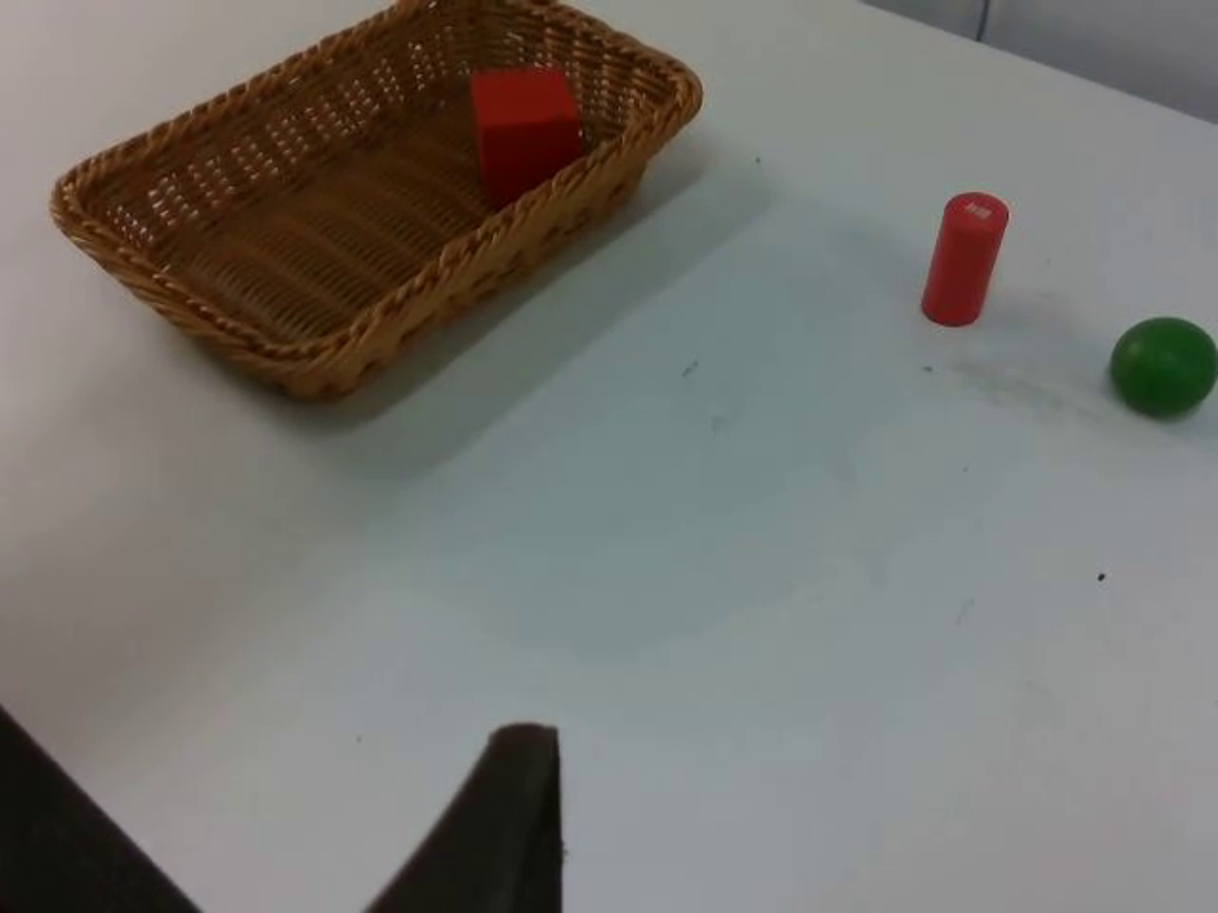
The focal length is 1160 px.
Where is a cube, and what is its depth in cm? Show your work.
Pixel: (526, 115)
Opposite edges: (479, 140), (579, 128)
Size in the image = √((579 - 479)² + (140 - 128)²) = 101 px
Physical size ≈ 5.0 cm
Depth = focal length · physical size / size in the image = 1160 · 5.0 / 101 = 57.4 cm
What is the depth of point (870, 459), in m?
0.515
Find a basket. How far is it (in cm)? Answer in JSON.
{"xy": [307, 219], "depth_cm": 61.4}
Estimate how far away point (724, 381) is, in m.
0.549
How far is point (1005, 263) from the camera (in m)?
0.600
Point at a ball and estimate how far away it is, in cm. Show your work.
Pixel: (1165, 360)
Opposite edges: (1163, 318), (1163, 417)
Size in the image = 417 - 318 = 99 px
Physical size ≈ 4.3 cm
Depth = focal length · physical size / size in the image = 1160 · 4.3 / 99 = 50.4 cm
